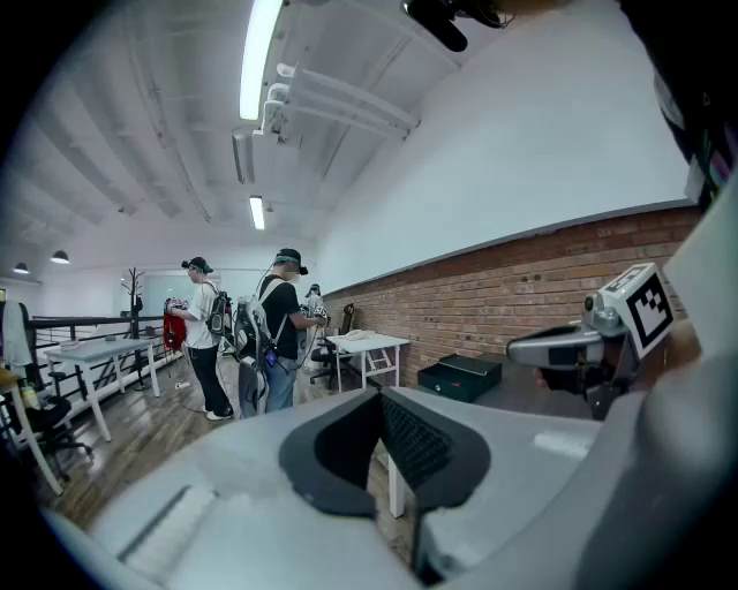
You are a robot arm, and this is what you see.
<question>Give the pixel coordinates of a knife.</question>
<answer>not in frame</answer>
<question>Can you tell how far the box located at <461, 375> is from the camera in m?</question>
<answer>0.62</answer>
